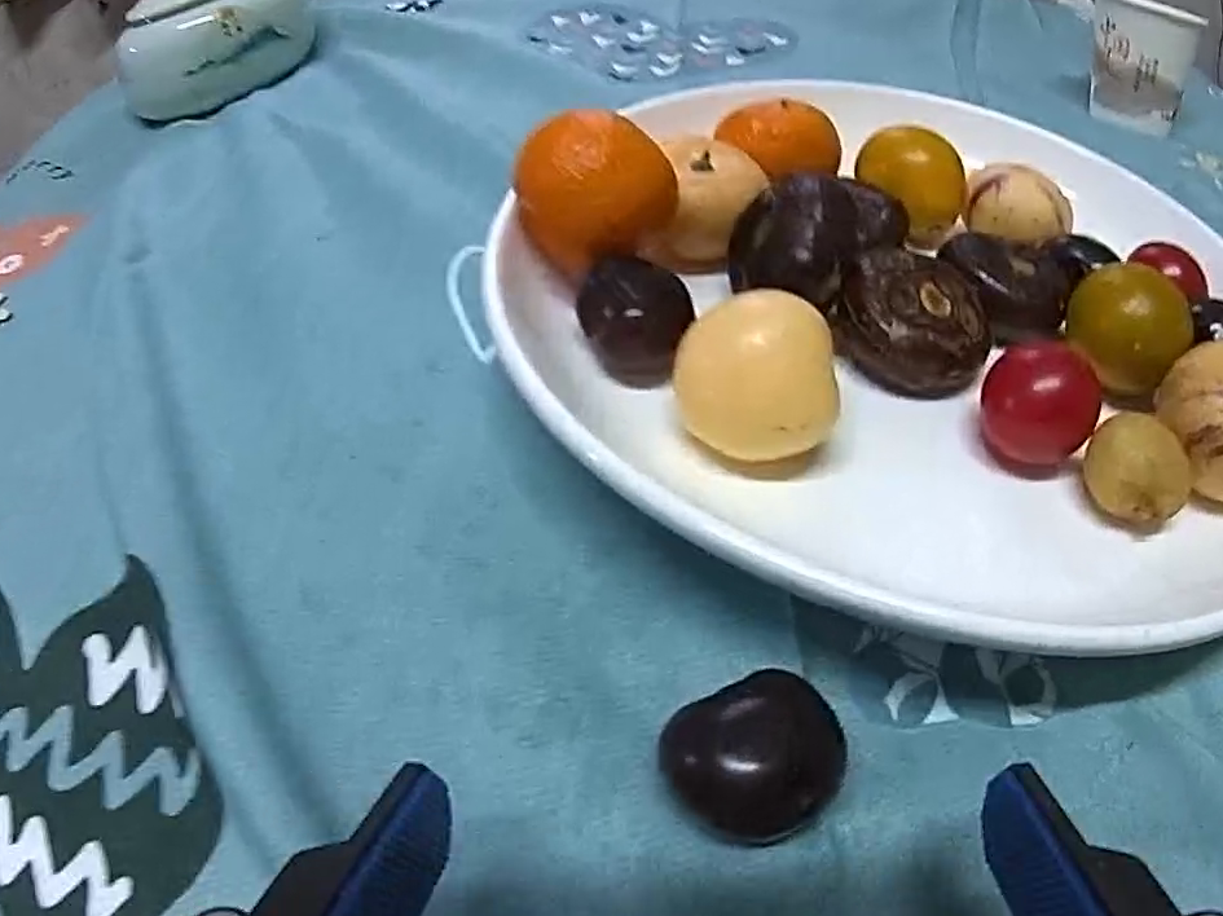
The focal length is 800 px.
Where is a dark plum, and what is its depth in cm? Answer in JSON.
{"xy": [751, 753], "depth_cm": 12.9}
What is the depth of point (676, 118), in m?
0.25
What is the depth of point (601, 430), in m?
0.17
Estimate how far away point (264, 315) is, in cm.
22.3
